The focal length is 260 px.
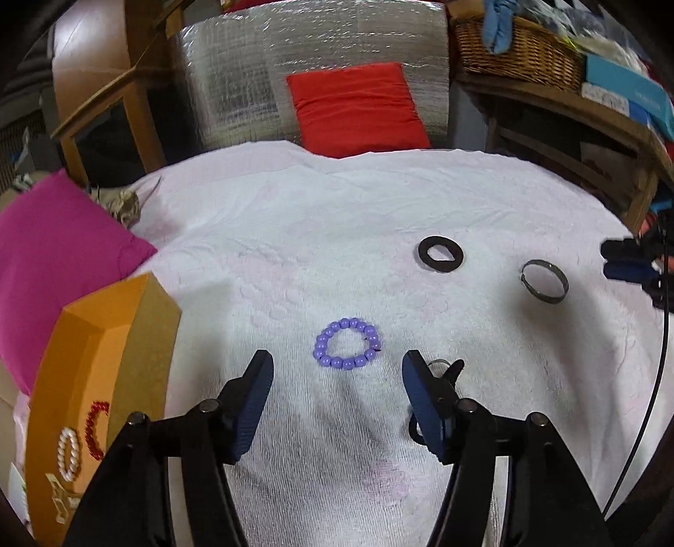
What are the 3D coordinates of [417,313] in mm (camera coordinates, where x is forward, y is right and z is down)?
(220, 70, 35)

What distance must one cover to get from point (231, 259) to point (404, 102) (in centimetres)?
76.7

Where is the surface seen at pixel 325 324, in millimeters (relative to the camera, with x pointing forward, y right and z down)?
(227, -10, 45)

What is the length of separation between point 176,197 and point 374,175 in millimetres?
408

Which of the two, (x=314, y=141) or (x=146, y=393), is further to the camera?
(x=314, y=141)

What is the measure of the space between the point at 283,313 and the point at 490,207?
324mm

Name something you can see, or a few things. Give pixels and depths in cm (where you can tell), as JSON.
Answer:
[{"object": "white cloth", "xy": [293, 252], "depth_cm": 30.1}, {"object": "wicker basket", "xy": [518, 53]}, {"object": "flat black ring", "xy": [441, 254]}, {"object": "orange box", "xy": [102, 337]}, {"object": "magenta cushion", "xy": [55, 260]}, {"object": "red cushion", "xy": [357, 108], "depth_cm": 68.7}]

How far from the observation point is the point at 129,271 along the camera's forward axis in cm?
34.5

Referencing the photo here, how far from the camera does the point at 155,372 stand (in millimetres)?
173

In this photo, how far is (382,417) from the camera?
156 millimetres

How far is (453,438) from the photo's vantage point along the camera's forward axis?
0.204 ft

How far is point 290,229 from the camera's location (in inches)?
13.64

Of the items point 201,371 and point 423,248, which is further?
point 423,248

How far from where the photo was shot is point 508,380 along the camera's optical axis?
15.5 centimetres

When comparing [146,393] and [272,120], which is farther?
[272,120]

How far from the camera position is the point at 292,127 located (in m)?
0.852

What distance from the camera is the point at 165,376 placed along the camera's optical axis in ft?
0.608

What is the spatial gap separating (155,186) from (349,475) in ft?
2.067
